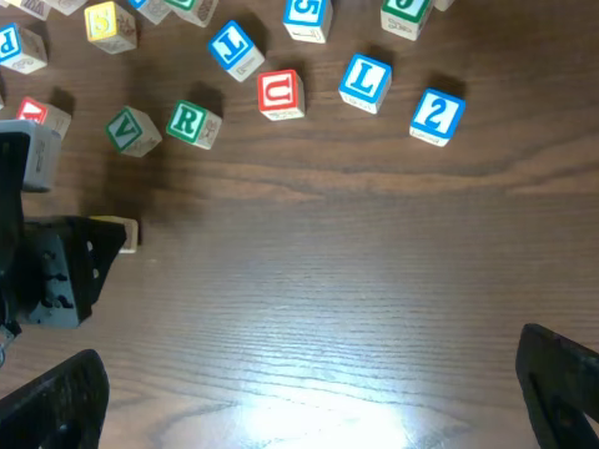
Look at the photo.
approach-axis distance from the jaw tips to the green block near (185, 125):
26.0cm
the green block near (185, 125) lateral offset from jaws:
9.2cm left
